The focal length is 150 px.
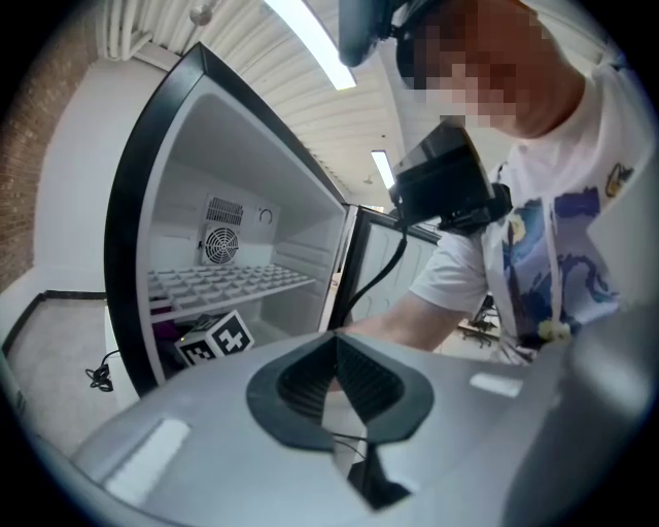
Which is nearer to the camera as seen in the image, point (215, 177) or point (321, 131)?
point (215, 177)

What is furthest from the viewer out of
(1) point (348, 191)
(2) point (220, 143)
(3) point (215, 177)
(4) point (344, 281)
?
(1) point (348, 191)

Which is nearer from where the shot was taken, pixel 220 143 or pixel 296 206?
pixel 220 143

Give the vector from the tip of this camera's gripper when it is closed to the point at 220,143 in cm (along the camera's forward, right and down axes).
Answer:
(1.7, -13.2, -18.3)

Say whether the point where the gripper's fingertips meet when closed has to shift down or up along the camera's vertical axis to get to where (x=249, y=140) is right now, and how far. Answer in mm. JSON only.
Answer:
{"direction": "up", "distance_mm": 173}

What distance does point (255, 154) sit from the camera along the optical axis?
0.503 feet

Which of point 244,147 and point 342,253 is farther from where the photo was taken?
point 342,253

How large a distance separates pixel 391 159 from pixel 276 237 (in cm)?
271.4

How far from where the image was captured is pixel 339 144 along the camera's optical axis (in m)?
2.25

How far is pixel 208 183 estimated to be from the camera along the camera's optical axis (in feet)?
0.77

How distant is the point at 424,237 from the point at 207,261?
0.54 m

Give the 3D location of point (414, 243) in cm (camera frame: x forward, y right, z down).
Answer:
(39.5, 22.5, -4.3)

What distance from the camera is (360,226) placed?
1.187 feet

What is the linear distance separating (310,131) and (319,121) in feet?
0.98

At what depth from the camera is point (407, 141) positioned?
1.69 metres

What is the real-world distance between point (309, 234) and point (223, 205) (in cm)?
21.4

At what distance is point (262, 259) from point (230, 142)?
328mm

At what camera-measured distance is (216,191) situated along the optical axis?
0.25 meters

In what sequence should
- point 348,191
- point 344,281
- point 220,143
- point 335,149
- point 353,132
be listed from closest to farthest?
point 220,143
point 344,281
point 353,132
point 335,149
point 348,191

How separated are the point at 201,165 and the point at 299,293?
0.36m

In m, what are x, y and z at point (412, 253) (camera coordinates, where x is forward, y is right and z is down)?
(0.398, 0.220, -0.015)

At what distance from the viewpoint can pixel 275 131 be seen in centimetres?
12.0

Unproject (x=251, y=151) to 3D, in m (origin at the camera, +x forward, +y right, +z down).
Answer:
(0.146, -0.093, -0.124)

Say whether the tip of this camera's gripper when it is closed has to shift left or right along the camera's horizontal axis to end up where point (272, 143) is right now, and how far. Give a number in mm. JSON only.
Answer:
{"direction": "left", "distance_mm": 67}

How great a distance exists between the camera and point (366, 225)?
1.193 ft

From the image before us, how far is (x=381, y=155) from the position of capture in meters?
1.78

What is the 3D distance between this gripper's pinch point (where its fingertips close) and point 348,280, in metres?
0.26
